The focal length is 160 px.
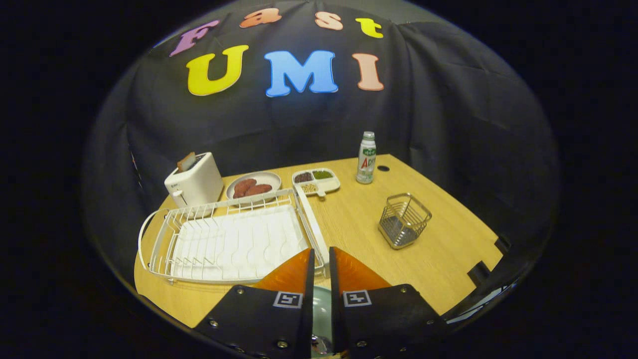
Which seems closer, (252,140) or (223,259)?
(223,259)

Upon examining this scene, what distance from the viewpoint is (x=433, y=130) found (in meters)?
0.743

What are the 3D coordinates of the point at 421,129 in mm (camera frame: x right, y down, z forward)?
(601, -391, 807)

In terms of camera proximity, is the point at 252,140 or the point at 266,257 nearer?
the point at 266,257

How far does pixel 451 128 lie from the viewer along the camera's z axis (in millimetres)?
636

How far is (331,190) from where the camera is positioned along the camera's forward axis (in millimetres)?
524

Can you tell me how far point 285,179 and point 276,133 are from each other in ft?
0.921

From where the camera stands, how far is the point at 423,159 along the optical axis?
0.866m

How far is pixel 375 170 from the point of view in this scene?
0.659 m

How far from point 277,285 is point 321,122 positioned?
31.29 inches

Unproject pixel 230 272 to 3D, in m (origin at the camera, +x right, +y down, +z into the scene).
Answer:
(-0.201, 0.215, 0.263)

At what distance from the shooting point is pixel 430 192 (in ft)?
1.634

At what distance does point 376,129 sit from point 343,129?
20.6 cm

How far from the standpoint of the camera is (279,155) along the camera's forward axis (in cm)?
77.3

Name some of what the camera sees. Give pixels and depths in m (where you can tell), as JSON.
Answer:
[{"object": "white toaster", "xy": [195, 182], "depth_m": 0.358}, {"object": "spoon", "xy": [319, 344]}, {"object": "pale green plate", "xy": [322, 310]}, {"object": "white wire dish rack", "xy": [310, 215]}, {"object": "small bottle", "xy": [367, 157], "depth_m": 0.507}, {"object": "small wire basket", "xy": [403, 220]}]

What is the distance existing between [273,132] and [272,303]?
2.515 ft

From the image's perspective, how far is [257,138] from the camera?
2.275ft

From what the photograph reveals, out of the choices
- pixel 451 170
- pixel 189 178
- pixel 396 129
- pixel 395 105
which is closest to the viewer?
pixel 189 178
